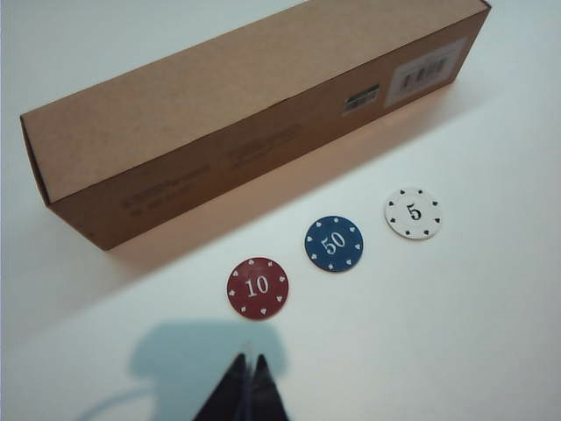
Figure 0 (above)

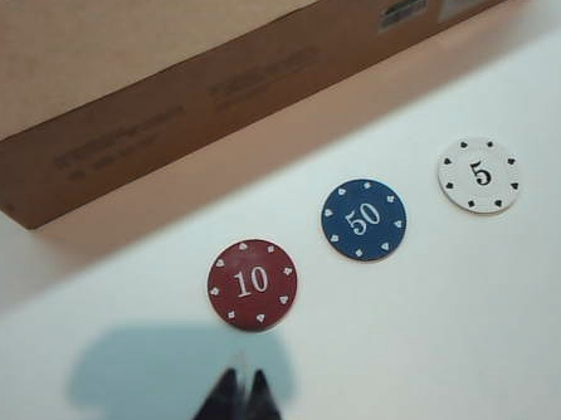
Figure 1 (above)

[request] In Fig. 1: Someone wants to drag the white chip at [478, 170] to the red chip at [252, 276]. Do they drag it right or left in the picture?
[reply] left
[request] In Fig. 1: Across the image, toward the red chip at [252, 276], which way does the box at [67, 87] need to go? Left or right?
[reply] right
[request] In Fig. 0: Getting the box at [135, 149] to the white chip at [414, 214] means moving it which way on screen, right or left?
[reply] right
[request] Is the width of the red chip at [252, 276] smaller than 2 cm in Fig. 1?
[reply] no
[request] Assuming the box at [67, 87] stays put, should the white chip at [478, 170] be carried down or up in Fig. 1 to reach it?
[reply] up
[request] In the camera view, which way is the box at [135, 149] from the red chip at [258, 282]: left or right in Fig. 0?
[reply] left
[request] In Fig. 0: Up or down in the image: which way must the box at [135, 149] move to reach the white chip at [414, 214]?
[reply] down
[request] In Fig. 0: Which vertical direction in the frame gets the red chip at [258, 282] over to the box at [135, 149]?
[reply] up
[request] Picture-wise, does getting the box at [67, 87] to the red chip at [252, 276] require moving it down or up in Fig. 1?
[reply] down
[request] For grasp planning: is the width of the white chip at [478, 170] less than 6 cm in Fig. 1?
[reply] yes
